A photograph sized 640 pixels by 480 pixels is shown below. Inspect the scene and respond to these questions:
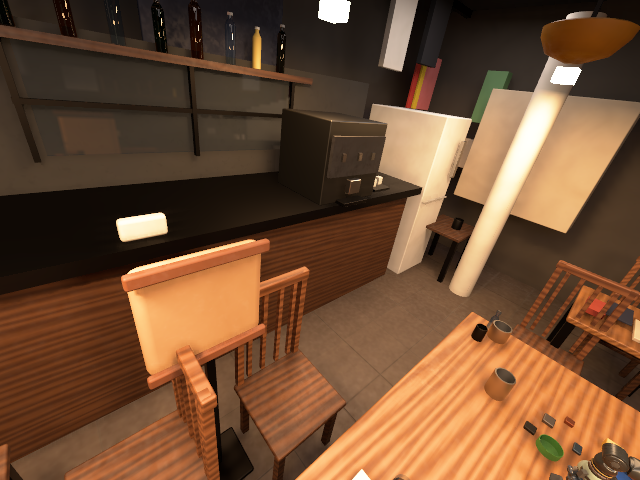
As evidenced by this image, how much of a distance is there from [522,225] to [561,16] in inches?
93.93

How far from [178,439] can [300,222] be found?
4.660 feet

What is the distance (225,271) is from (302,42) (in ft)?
9.728

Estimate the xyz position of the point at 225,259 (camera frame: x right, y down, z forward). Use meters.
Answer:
(-0.327, 0.068, 0.969)

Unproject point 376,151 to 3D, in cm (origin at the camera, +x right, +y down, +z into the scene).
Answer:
(47.0, -73.6, 232.7)

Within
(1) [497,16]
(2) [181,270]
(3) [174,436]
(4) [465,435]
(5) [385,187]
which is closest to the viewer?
(2) [181,270]

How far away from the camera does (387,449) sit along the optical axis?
116.3 cm

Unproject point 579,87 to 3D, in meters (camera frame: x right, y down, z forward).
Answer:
(2.887, -1.697, 3.114)

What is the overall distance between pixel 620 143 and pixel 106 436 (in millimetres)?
4842

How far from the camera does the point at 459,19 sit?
3.817m

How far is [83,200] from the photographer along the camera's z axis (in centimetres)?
176.8

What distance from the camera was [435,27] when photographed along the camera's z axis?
10.763ft

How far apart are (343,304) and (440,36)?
11.233 feet

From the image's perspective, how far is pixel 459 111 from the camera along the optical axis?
4076 mm

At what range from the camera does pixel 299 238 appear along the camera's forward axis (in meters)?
2.293

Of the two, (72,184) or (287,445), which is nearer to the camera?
(287,445)

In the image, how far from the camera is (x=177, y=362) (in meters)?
1.063

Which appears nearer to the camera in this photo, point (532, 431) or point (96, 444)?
point (532, 431)

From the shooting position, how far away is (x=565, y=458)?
1.223 metres

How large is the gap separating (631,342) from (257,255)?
266.2cm

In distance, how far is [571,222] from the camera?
3.120 meters

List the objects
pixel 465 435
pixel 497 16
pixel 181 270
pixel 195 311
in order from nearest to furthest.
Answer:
pixel 181 270, pixel 195 311, pixel 465 435, pixel 497 16

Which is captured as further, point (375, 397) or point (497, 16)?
point (497, 16)
